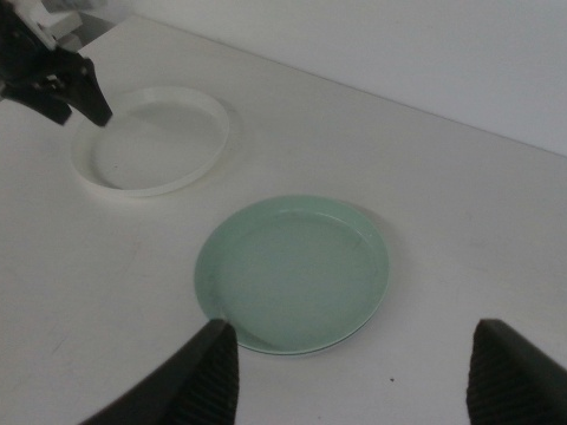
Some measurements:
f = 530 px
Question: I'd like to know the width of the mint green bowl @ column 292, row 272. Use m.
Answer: 0.184 m

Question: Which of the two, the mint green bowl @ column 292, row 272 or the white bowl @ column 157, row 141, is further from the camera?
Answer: The white bowl

